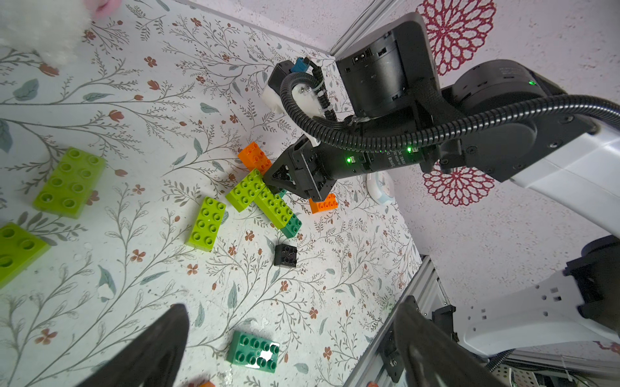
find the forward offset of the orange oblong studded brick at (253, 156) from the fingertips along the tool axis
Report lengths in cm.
27.6

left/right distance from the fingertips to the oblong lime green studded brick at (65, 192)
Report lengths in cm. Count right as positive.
-23.0

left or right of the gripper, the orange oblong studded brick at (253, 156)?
left

